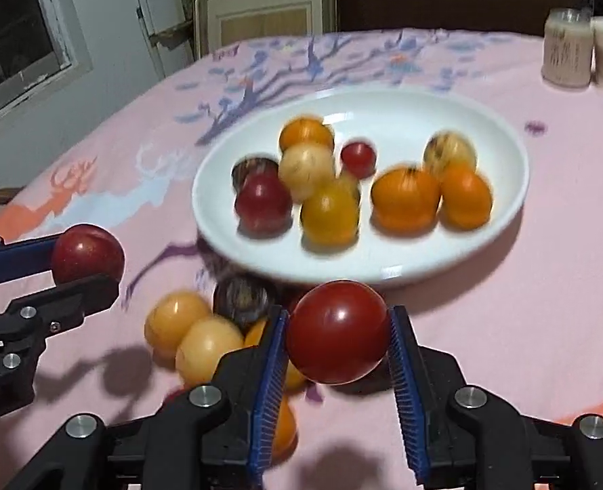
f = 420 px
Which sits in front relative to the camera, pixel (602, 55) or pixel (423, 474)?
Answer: pixel (423, 474)
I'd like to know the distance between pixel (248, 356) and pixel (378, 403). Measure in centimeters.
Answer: 12.2
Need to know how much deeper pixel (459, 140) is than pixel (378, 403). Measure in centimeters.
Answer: 8.1
